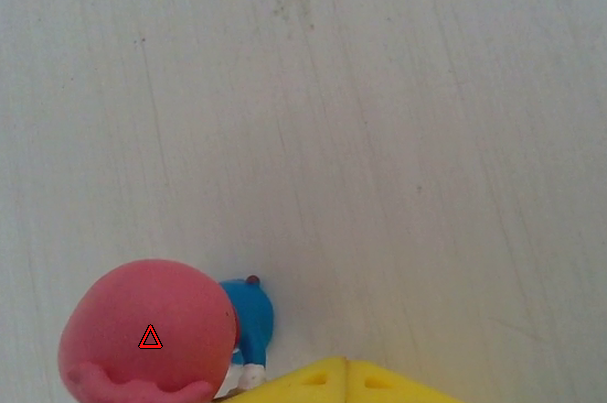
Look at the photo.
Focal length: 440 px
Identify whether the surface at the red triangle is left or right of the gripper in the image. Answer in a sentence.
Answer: It's left for the surface at the red triangle.
